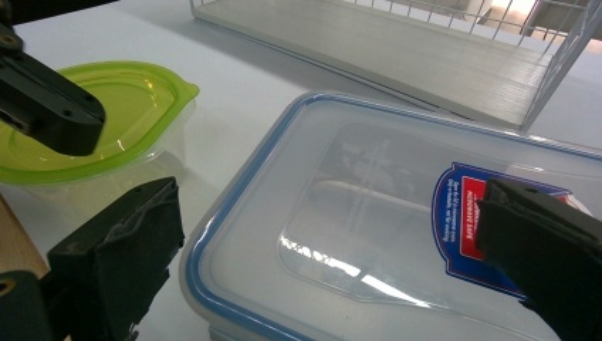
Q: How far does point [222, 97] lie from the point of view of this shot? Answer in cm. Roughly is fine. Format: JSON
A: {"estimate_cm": 28}
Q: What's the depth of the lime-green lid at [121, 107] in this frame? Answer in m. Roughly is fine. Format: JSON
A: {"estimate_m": 0.17}
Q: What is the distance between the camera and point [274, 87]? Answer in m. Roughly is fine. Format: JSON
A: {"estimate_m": 0.29}
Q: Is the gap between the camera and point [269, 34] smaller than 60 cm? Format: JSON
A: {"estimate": true}
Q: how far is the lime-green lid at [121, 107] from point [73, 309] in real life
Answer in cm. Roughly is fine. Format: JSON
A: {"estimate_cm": 14}
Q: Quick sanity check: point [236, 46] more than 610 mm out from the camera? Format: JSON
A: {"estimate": false}
